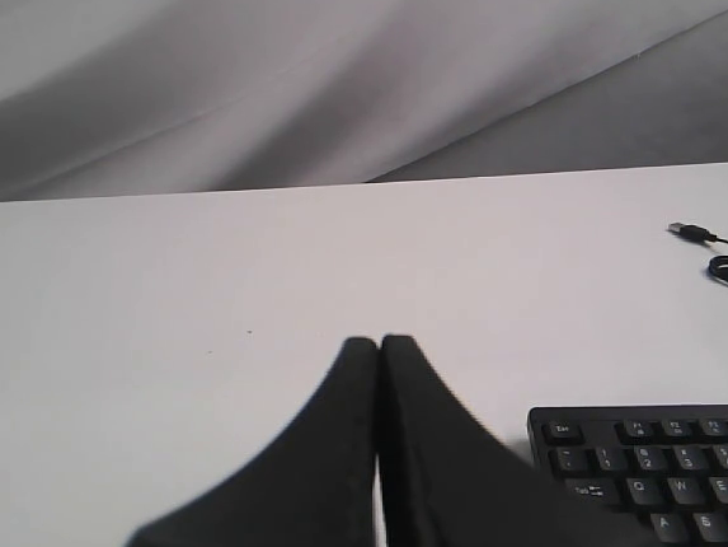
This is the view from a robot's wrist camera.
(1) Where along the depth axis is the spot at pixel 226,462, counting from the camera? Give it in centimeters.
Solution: about 36.6 cm
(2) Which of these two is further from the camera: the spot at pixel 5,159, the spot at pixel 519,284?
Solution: the spot at pixel 5,159
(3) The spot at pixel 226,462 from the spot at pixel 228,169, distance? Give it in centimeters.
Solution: about 50.5 cm
